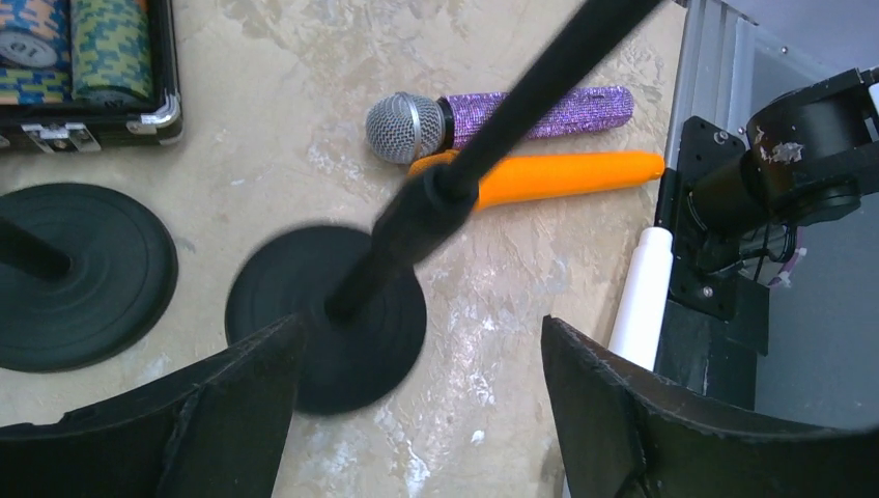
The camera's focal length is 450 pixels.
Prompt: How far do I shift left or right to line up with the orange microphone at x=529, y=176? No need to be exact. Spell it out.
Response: right: seventy millimetres

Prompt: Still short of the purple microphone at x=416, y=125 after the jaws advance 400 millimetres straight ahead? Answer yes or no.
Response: no

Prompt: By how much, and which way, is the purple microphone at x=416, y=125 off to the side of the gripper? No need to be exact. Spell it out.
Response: left: twelve millimetres

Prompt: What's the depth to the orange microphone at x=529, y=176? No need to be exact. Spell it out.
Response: three hundred thirty-two millimetres

